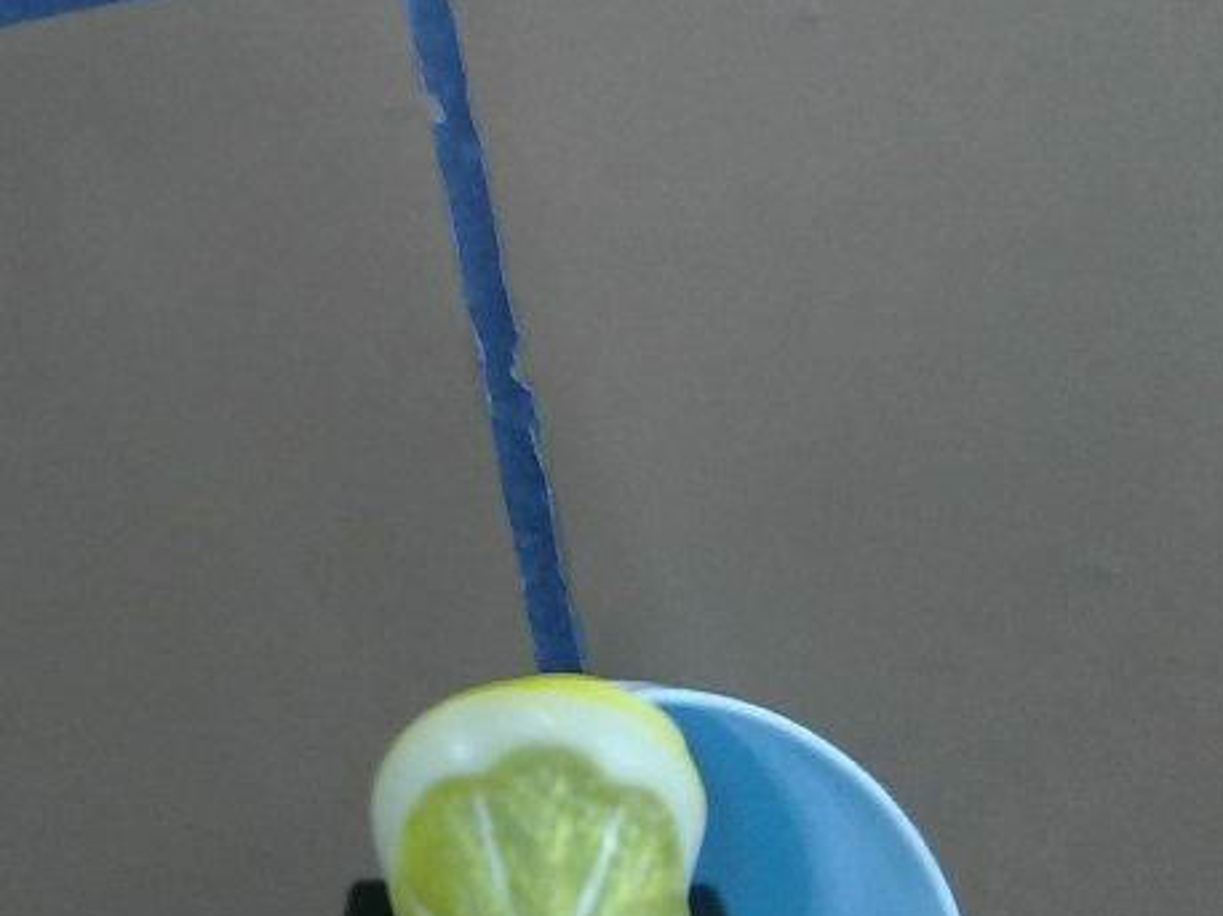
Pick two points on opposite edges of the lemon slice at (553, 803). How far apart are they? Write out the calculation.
Real size ≈ 3.8 cm
Edge pixels: (372, 803), (706, 803)
Size in the image = 706 - 372 = 334 px
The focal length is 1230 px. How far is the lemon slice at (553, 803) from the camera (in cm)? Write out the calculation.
Depth = focal length · real size / size in the image = 1230 · 3.8 / 334 = 14.0 cm
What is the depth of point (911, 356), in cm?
25.3
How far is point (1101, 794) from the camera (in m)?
0.237
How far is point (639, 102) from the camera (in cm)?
26.4
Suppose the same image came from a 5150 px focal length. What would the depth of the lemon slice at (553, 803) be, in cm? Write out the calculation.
Depth = focal length · real size / size in the image = 5150 · 3.8 / 334 = 58.6 cm
